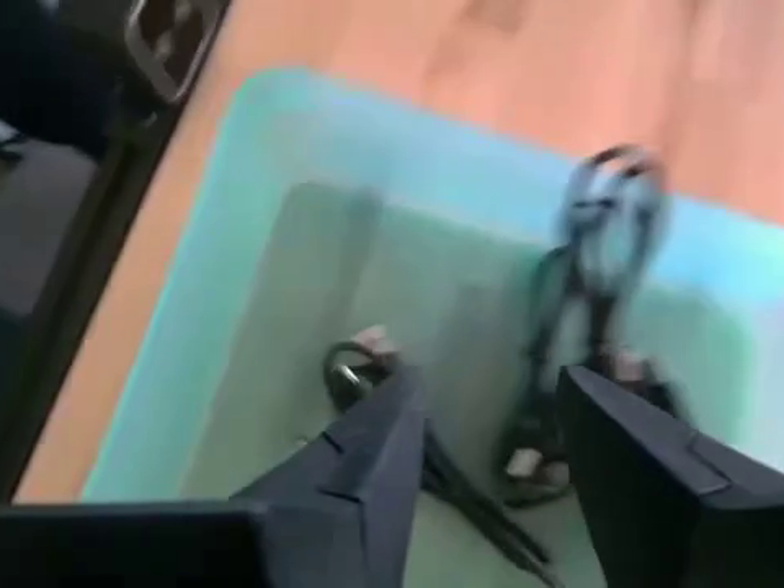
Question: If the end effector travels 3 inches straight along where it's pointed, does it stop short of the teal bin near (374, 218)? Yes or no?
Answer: Yes

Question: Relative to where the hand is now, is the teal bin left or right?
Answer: Left

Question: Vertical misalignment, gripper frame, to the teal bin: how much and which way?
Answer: Up 0.2 inches

